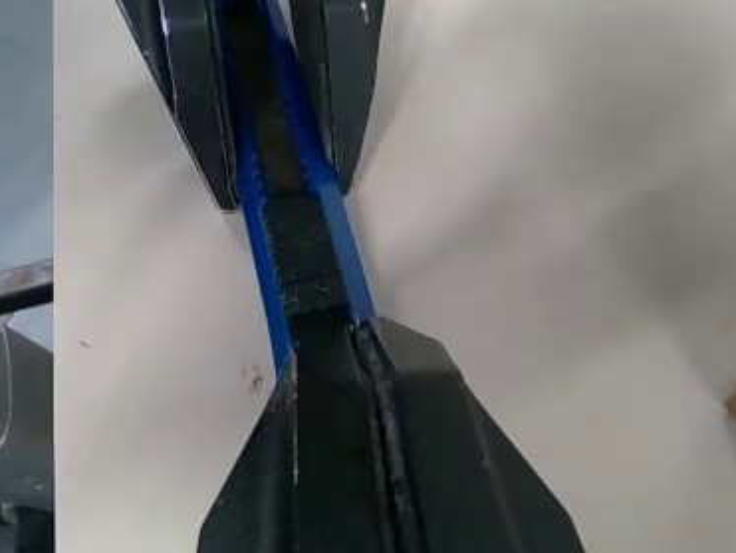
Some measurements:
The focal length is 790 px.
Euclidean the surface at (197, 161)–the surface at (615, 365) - 6.8 centimetres
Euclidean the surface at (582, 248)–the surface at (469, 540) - 6.7 centimetres
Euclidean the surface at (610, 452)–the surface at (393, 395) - 4.2 centimetres
